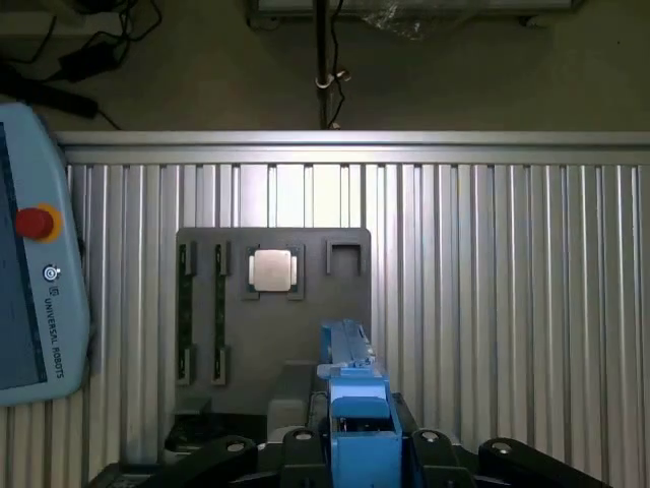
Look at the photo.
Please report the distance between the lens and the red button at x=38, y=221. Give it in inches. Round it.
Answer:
15 inches
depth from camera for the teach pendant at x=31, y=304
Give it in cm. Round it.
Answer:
39 centimeters
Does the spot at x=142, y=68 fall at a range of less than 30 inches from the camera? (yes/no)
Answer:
No
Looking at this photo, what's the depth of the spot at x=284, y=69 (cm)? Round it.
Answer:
128 centimeters
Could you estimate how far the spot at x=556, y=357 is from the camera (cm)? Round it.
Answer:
43 centimeters
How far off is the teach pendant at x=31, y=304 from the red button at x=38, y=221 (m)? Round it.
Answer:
0.09 meters
